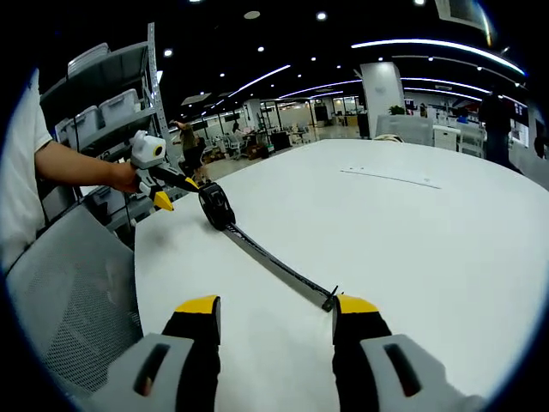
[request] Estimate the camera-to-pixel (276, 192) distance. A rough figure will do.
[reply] 46 cm
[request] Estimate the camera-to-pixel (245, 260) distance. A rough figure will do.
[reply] 26 cm
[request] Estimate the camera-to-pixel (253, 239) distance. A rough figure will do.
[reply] 30 cm
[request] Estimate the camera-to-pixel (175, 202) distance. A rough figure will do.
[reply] 59 cm
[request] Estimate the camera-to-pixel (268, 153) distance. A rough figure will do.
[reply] 461 cm
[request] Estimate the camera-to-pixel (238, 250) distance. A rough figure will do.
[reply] 28 cm
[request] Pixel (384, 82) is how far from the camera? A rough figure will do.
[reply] 337 cm
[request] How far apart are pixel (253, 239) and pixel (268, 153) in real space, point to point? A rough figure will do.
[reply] 460 cm
